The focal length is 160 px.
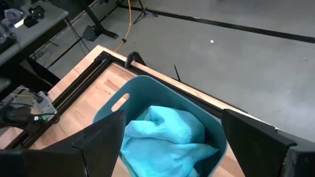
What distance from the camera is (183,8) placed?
231.9 cm

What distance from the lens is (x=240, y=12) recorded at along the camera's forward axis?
1877 mm

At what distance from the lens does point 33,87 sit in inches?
33.55

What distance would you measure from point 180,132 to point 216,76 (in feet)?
4.294

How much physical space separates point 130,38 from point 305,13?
2018mm

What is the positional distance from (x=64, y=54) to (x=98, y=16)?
102.0 cm

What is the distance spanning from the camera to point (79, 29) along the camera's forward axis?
2890 mm

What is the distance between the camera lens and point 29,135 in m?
0.568

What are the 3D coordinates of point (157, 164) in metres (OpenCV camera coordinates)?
(-0.005, 0.145, 0.303)

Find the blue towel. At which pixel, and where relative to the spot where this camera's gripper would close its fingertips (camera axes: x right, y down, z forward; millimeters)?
(170, 129), offset (9, 60, 197)

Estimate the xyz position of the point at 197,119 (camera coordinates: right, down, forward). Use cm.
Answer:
(7.8, 6.5, 33.4)

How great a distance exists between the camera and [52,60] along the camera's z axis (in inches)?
100.94

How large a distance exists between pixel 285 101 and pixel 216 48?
2.669 feet

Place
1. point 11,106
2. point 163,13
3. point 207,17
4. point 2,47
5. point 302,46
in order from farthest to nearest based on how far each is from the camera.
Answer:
point 163,13 → point 207,17 → point 302,46 → point 2,47 → point 11,106

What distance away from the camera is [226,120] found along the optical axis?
0.099 m

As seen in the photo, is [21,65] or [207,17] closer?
[21,65]

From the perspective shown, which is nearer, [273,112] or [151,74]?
[151,74]

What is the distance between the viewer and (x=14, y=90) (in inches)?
32.99

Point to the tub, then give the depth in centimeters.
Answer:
(133, 93), 42.2 centimeters
